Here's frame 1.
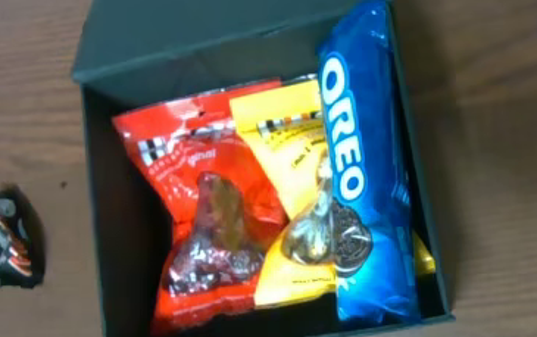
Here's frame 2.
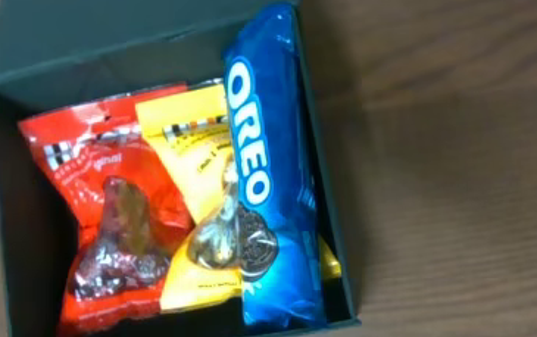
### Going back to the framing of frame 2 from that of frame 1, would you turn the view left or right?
Right.

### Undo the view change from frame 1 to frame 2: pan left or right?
Left.

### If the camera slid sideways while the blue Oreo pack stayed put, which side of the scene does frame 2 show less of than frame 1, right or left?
Left.

